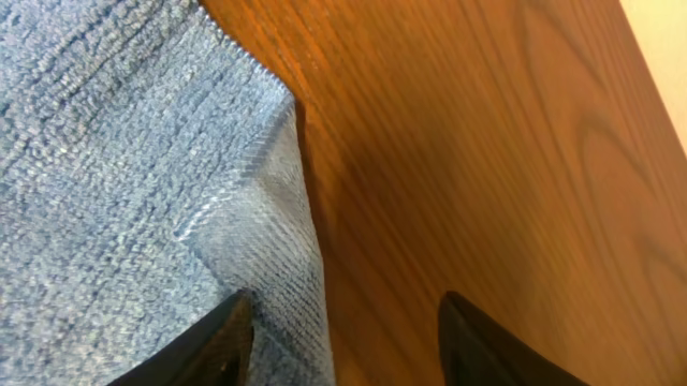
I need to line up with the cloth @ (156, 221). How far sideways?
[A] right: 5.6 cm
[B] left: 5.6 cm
[B] left: 5.6 cm
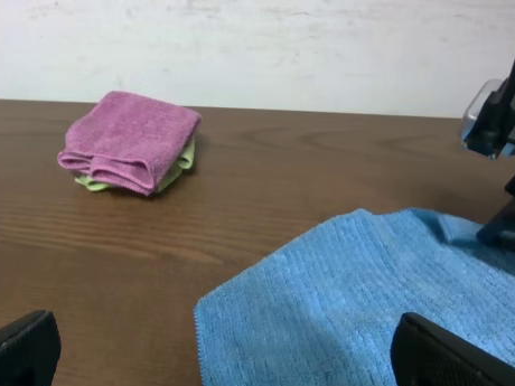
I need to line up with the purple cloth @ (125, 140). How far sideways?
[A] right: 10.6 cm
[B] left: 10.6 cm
[B] left: 10.6 cm
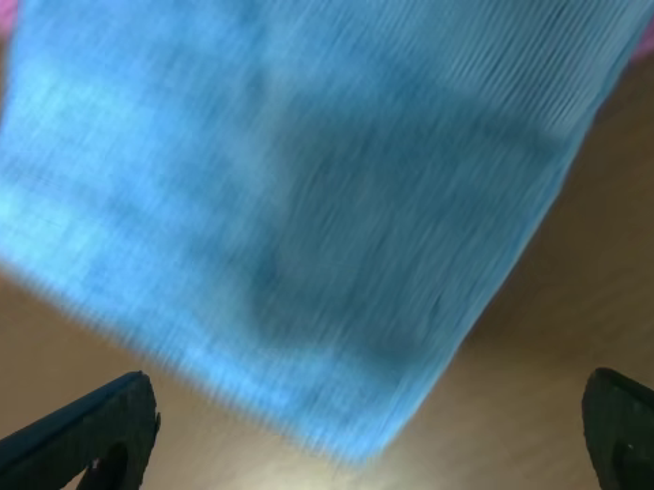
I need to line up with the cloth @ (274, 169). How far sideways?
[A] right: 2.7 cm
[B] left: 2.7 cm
[B] left: 2.7 cm
